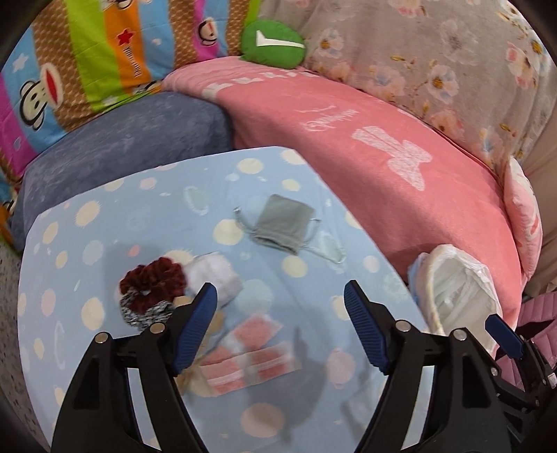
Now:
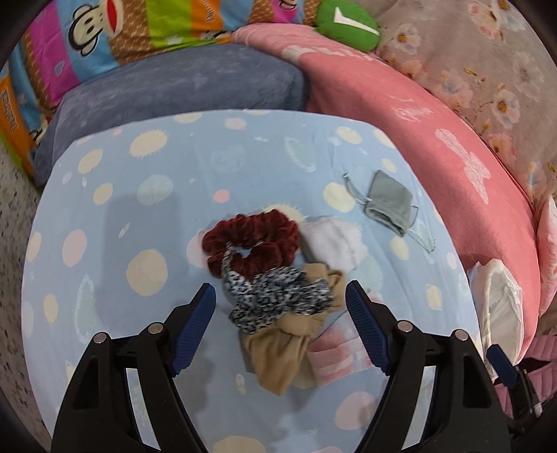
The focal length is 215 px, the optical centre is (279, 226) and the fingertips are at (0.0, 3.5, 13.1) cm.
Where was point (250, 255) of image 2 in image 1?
[148, 294]
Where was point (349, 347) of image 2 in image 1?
[236, 362]
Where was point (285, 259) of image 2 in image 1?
[172, 294]
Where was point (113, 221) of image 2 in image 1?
[70, 279]
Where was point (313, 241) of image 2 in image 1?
[190, 278]
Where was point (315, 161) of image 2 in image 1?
[209, 203]
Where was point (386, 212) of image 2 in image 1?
[271, 236]
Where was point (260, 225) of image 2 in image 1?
[152, 271]
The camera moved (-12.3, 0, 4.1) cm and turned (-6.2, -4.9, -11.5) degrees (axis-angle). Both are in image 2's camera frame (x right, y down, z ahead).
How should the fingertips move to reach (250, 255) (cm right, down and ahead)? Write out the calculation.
In image 1: (148, 294)
Lens distortion: too large to triangulate
Depth: about 19.1 cm
Right of the camera = (x - centre x) * depth / focal length = (250 - 279) * 19.1 / 215 = -2.6 cm
Down from the camera = (y - centre y) * depth / focal length = (255 - 226) * 19.1 / 215 = 2.6 cm
Offset = (right, down, depth) - fingertips = (-2.6, 2.6, 19.1) - (0.0, 3.5, 13.1) = (-2.6, -0.9, 6.0) cm
Would the fingertips close on that exact spot? no
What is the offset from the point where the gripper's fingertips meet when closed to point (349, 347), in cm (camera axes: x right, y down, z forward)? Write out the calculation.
In image 1: (236, 362)
Lens distortion: too large to triangulate
Depth: about 17.3 cm
Right of the camera: about 6.7 cm
Down from the camera: about 11.5 cm
Offset = (right, down, depth) - fingertips = (6.7, 11.5, 17.3) - (0.0, 3.5, 13.1) = (6.7, 8.0, 4.2) cm
Would the fingertips close on that exact spot? no
